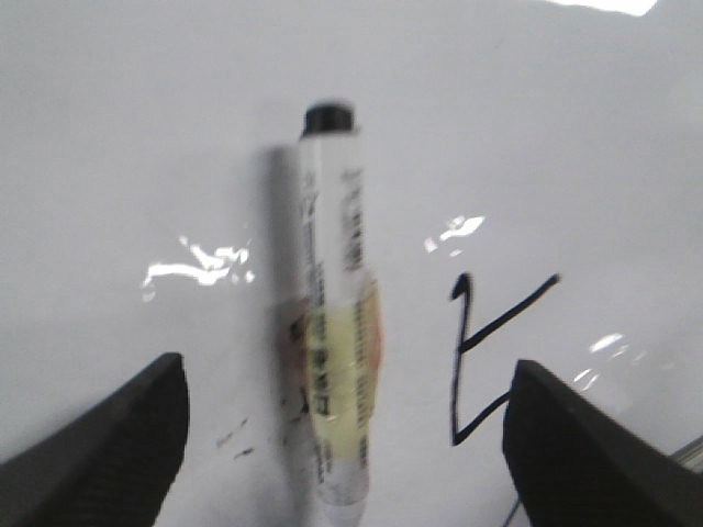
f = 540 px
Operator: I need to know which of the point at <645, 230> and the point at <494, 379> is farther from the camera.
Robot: point at <645, 230>
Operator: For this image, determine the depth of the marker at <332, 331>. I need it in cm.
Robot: 13.7
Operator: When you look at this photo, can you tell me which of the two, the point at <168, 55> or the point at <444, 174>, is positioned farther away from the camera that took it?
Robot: point at <444, 174>
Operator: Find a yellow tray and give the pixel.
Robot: no yellow tray in this image
